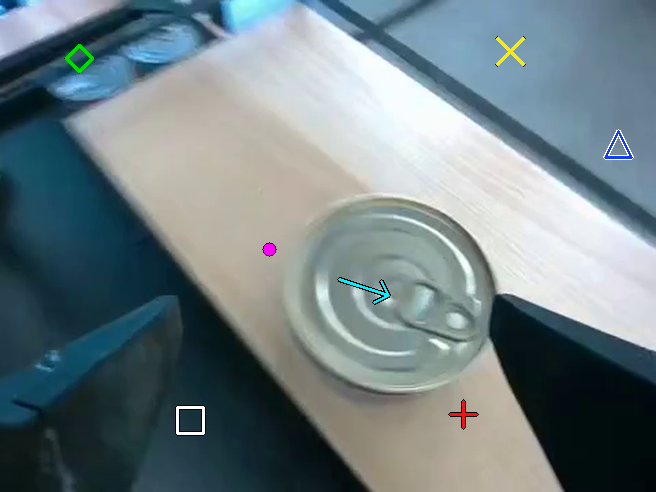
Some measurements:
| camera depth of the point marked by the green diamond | 0.488 m. |
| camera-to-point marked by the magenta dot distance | 0.236 m. |
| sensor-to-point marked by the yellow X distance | 1.878 m. |
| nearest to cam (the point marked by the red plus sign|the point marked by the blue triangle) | The point marked by the red plus sign. |
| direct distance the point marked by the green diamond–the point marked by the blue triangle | 1.767 m. |
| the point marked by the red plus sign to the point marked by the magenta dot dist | 0.122 m. |
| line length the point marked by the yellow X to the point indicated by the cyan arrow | 1.992 m. |
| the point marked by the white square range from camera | 0.327 m. |
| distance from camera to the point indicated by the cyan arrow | 0.224 m. |
